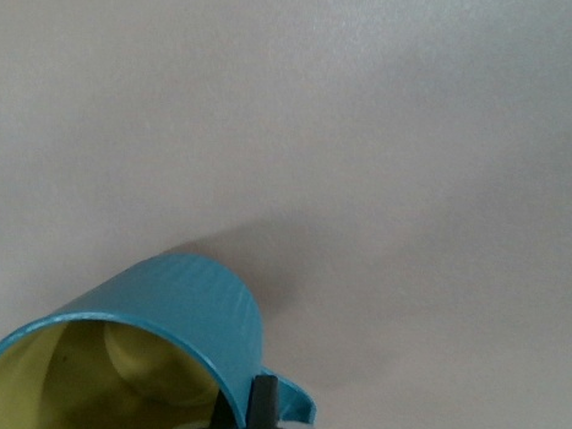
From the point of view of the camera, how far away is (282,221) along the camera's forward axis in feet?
0.723

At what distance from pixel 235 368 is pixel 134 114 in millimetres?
124

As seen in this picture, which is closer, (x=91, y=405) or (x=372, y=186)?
(x=91, y=405)

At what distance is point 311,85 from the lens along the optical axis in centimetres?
21.3

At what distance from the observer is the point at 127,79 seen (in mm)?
207

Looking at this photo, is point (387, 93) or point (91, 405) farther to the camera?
point (387, 93)

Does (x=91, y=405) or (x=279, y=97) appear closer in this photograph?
(x=91, y=405)

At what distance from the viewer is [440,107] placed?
8.52 inches

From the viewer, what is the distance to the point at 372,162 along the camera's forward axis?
0.219 metres

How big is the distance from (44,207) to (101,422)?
0.318 ft

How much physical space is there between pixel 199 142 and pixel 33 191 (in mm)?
78

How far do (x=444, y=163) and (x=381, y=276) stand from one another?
6.0cm

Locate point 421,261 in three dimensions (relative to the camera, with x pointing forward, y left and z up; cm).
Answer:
(22.6, -6.5, -2.3)

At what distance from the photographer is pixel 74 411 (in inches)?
6.99

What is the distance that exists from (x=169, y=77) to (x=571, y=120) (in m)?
0.184

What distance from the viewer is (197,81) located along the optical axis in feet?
0.688

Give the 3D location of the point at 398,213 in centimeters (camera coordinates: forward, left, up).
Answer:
(22.2, -5.3, 0.0)

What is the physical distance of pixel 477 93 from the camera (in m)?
0.216

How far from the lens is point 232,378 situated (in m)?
0.134

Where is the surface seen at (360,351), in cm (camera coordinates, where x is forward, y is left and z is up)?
(23.0, -3.7, -6.7)

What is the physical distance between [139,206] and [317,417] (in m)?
0.134
